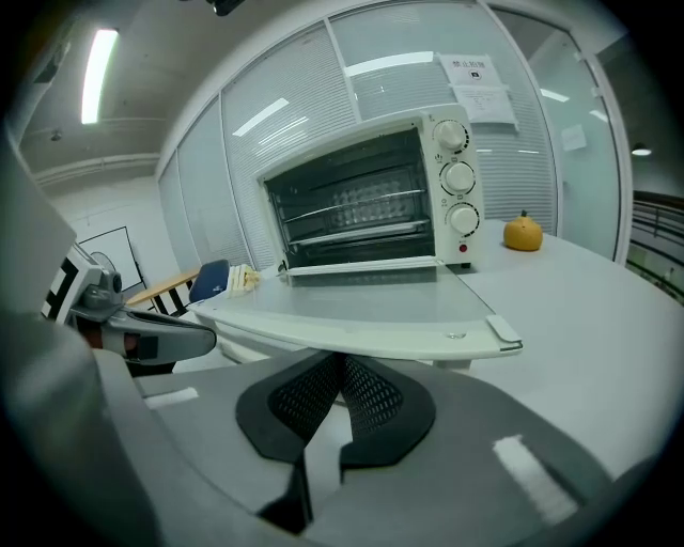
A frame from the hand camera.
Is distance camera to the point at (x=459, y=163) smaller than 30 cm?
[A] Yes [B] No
A
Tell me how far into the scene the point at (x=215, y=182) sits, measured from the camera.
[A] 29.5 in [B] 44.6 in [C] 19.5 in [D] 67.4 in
B
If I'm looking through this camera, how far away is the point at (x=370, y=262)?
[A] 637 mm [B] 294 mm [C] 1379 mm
B
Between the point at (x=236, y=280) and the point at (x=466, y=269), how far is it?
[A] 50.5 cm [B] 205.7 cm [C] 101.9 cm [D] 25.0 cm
A
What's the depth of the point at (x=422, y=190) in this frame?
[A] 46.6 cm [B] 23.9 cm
B
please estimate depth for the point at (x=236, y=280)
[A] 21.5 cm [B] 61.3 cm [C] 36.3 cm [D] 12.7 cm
C
